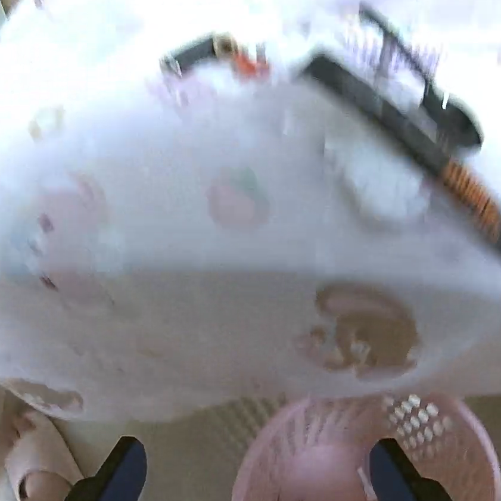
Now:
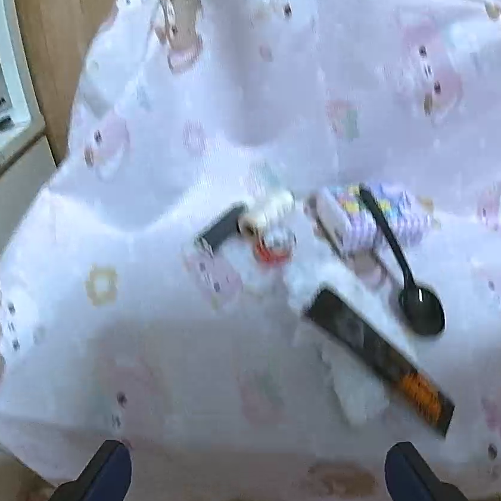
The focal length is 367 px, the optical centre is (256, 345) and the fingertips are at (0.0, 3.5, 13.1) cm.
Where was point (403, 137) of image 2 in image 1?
out of view
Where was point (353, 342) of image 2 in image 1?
[368, 107]
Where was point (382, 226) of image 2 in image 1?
[390, 38]
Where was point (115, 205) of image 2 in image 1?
[68, 44]
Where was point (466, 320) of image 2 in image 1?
out of view
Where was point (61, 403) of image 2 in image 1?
out of view
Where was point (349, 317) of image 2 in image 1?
[359, 85]
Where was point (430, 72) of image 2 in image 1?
out of view
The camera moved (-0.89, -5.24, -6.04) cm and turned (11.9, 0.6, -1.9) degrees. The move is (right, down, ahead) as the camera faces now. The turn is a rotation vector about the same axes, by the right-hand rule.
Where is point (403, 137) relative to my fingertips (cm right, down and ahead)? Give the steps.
Same point in image 1: out of view, so can't triangulate
Depth ≈ 22.8 cm
Right of the camera ≈ 11.0 cm
Down from the camera ≈ -15.7 cm
Offset = (right, down, depth) - fingertips = (11.0, -15.7, 22.8) - (0.0, 3.5, 13.1) = (11.0, -19.2, 9.7) cm
Between the fingers? no
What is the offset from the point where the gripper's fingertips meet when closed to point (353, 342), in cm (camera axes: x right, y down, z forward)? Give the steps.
Same point in image 1: (368, 107)
Lens distortion: too large to triangulate
Depth ≈ 17.0 cm
Right of the camera = (x - centre x) × depth / focal length = (353 - 256) × 17.0 / 367 = 4.5 cm
Down from the camera = (y - centre y) × depth / focal length = (342 - 345) × 17.0 / 367 = -0.1 cm
Offset = (right, down, depth) - fingertips = (4.5, -0.1, 17.0) - (0.0, 3.5, 13.1) = (4.5, -3.6, 3.9) cm
Between the fingers? no
